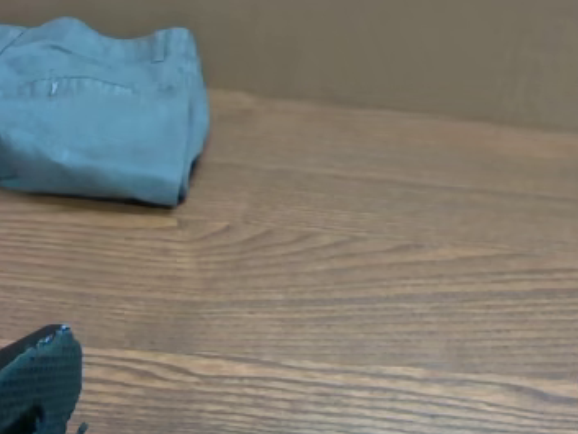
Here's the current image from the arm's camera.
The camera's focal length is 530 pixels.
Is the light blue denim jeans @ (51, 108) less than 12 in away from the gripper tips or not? Nope.
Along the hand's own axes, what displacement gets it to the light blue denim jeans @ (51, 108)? 9.0 in left, 2.8 in down, 13.0 in forward.
